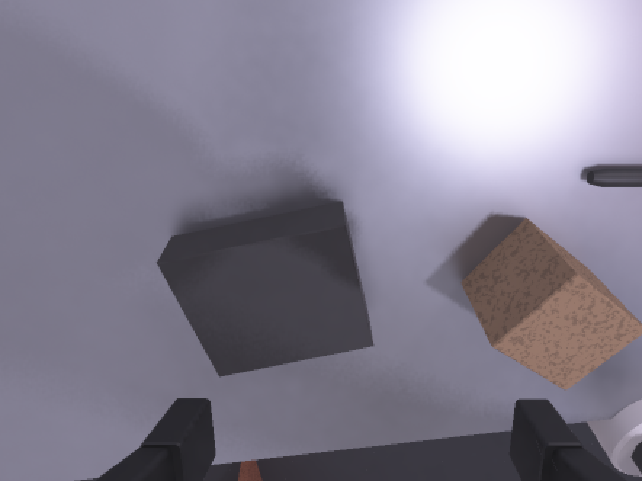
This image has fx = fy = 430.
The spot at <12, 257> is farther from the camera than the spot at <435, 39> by five centimetres.
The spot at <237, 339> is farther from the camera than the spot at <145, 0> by five centimetres.
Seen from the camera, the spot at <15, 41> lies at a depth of twenty centimetres.
